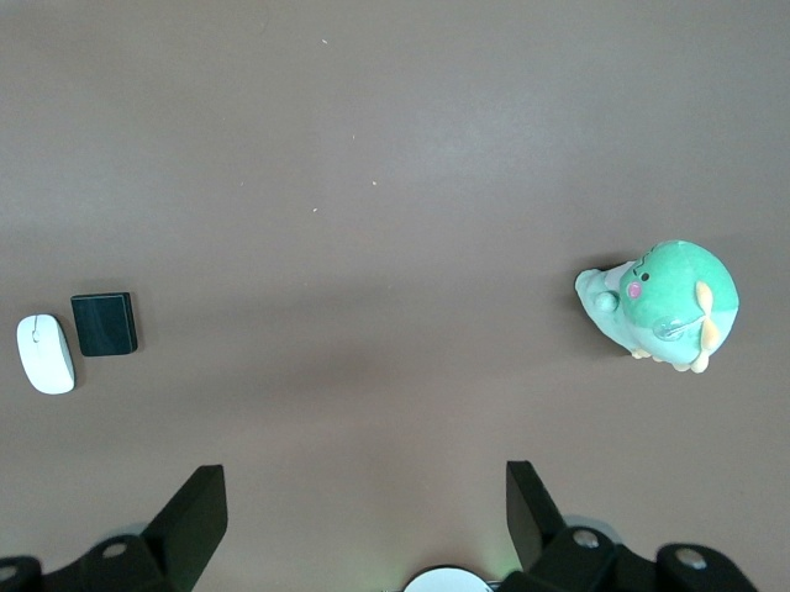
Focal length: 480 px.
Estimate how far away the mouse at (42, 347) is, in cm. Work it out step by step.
Physical size ≈ 11.4 cm
Edges: (33, 314), (56, 394)
Size in the image = √((56 - 33)² + (394 - 314)²) = 83 px
Distance from the camera = focal length × physical size / size in the image = 480 × 11.4 / 83 = 65.9 cm
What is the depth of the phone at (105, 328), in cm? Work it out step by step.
Physical size ≈ 8.5 cm
Edges: (99, 294), (110, 356)
Size in the image = √((110 - 99)² + (356 - 294)²) = 63 px
Distance from the camera = focal length × physical size / size in the image = 480 × 8.5 / 63 = 64.8 cm
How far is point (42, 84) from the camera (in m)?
0.590
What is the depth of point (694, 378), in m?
0.642
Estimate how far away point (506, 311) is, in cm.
63.1
